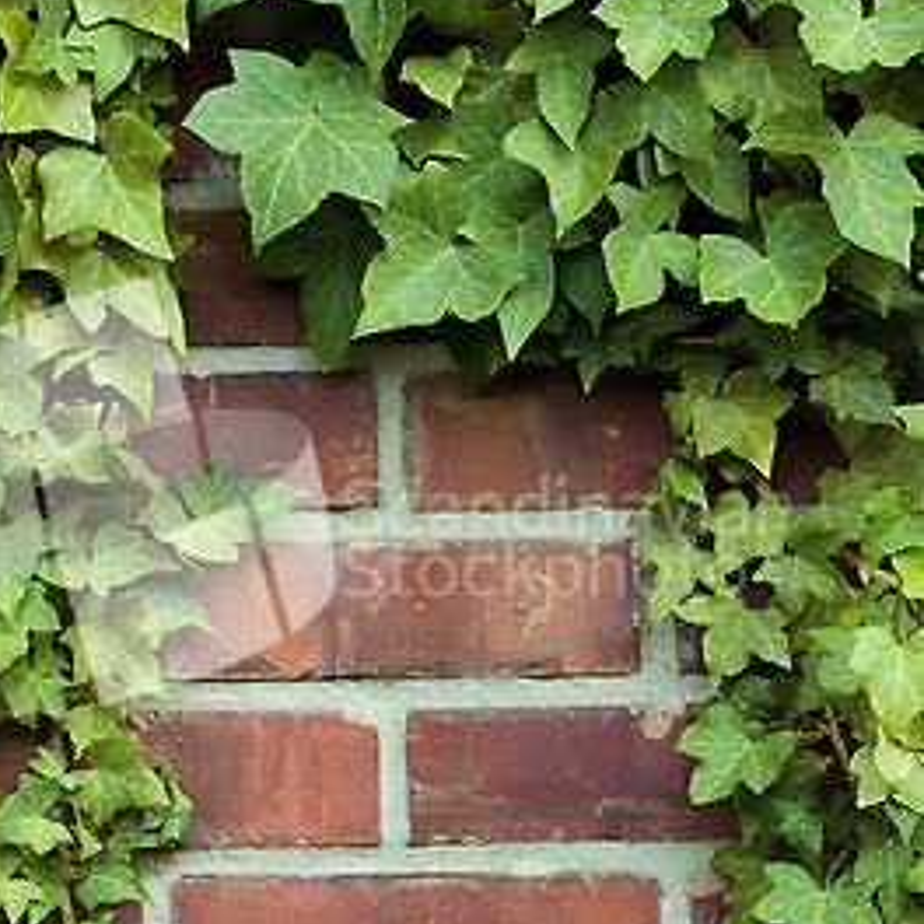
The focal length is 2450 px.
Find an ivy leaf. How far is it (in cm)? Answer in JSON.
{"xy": [299, 134], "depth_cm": 101.0}
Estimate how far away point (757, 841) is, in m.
1.041
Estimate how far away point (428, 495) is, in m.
1.061
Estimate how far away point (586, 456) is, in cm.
105.8
